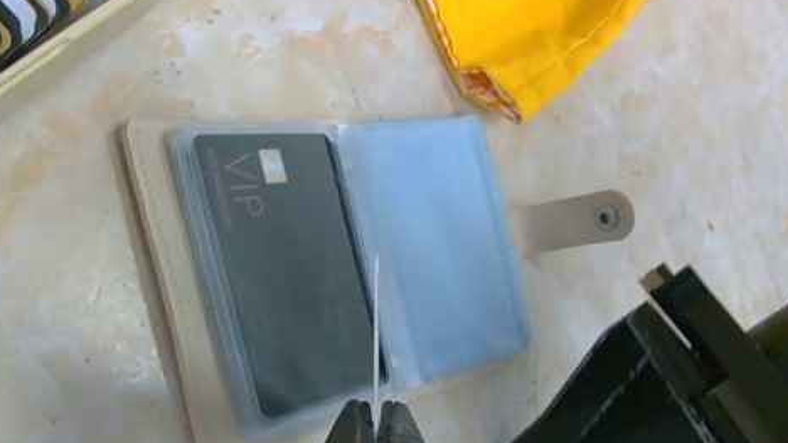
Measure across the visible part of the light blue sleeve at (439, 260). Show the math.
Physical size ≈ 9.6 cm
Endpoints: (407, 122), (466, 371)
Size in pixels = √((466 − 407)² + (371 − 122)²) = 256 px
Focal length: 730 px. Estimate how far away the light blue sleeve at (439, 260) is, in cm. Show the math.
Distance = focal length × physical size ÷ size in pixels = 730 × 9.6 ÷ 256 = 27.4 cm
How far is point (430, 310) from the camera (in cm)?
26.9
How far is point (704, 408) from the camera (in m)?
0.202
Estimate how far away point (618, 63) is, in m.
0.392
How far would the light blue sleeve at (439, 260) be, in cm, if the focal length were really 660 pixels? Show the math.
Distance = focal length × physical size ÷ size in pixels = 660 × 9.6 ÷ 256 = 24.8 cm
